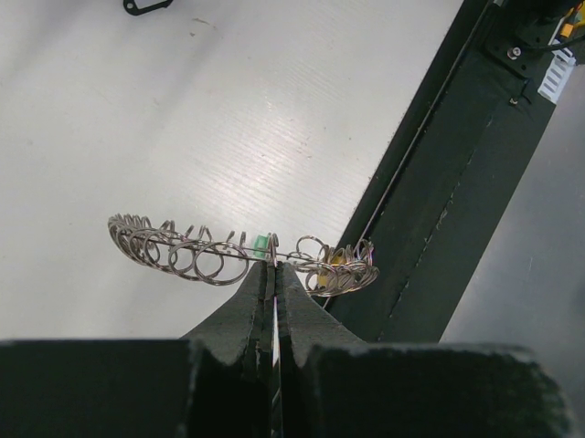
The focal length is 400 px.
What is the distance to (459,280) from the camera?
1.461 ft

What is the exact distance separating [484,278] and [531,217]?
0.310ft

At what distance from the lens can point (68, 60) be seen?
14.40 inches

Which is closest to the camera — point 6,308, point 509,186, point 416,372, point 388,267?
point 416,372

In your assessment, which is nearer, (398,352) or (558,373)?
(398,352)

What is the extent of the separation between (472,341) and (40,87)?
515 mm

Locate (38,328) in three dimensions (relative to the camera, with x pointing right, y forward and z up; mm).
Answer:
(-233, 354, -100)

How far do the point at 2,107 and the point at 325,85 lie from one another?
0.310 meters

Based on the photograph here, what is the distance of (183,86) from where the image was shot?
0.387 metres

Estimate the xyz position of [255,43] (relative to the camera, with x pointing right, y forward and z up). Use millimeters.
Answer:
(-38, 404, 179)

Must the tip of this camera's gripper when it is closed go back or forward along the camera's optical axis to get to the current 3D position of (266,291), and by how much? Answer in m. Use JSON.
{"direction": "back", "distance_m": 0.039}

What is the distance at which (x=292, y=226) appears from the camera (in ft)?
1.330

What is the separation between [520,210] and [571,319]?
14.6 centimetres

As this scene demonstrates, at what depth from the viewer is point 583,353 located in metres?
0.477

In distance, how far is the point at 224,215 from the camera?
15.40 inches

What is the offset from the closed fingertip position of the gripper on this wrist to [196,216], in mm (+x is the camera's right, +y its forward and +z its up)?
(-87, 237, 22)

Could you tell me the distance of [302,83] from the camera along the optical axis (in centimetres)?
41.3

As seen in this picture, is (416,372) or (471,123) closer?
(416,372)

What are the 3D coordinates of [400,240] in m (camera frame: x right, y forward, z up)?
(0.117, 0.433, -0.023)

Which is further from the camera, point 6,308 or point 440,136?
point 440,136

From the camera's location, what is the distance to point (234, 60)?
1.308 feet

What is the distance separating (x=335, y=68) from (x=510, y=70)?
0.214m

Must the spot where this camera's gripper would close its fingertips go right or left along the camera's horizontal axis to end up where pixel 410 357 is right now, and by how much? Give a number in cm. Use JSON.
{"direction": "right", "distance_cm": 1.6}

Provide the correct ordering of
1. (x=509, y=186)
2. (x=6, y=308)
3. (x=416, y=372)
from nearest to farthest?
(x=416, y=372)
(x=6, y=308)
(x=509, y=186)

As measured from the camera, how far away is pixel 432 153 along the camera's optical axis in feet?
1.463

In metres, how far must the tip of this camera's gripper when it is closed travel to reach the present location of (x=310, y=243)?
0.260

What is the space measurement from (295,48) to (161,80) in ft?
0.462
